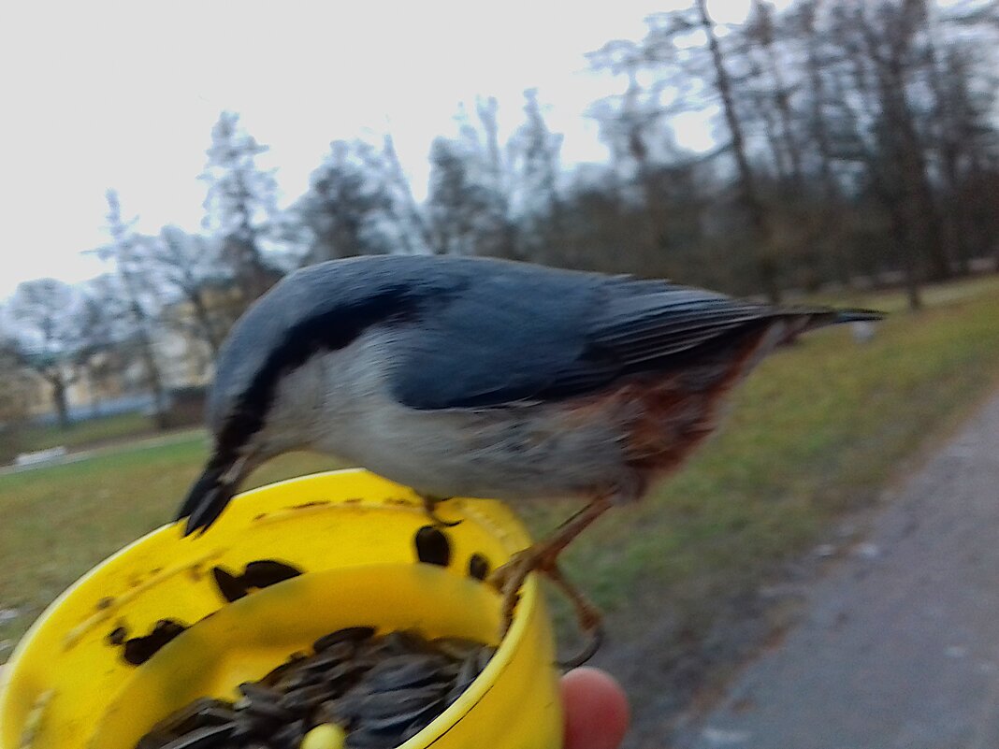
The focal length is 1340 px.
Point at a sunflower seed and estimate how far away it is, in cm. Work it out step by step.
Pixel: (342, 637)
Edge pixels: (312, 645), (373, 629)
Apparent size = sqrt((373 - 312)^2 + (645 - 629)^2) = 63 px
Physical size ≈ 1.2 cm
Distance = focal length * physical size / apparent size = 1340 * 1.2 / 63 = 25.5 cm
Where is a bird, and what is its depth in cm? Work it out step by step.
Pixel: (486, 384)
Edge pixels: (207, 399), (876, 314)
Apparent size = sqrt((876 - 207)^2 + (399 - 314)^2) = 674 px
Physical size ≈ 11.2 cm
Distance = focal length * physical size / apparent size = 1340 * 11.2 / 674 = 22.3 cm
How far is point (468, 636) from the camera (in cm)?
24.1
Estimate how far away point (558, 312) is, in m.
0.231
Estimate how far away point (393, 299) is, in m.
0.223
